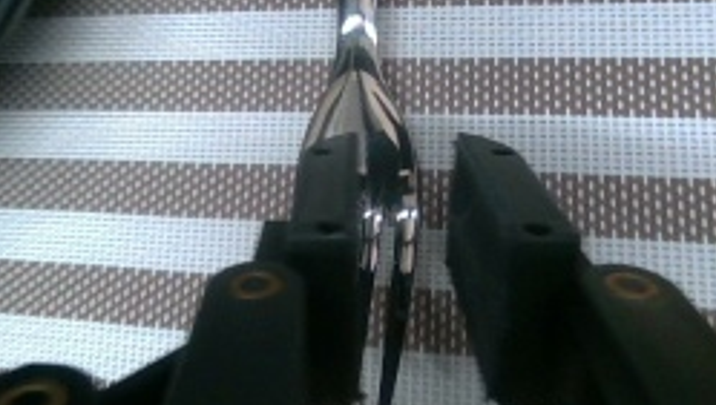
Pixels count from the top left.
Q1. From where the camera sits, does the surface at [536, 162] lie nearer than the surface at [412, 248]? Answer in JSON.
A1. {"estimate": false}

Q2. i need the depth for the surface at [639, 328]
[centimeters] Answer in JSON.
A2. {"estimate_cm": 6.3}

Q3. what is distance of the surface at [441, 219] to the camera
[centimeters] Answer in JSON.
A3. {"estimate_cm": 10.2}

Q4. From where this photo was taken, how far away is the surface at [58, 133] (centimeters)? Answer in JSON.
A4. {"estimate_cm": 13.8}

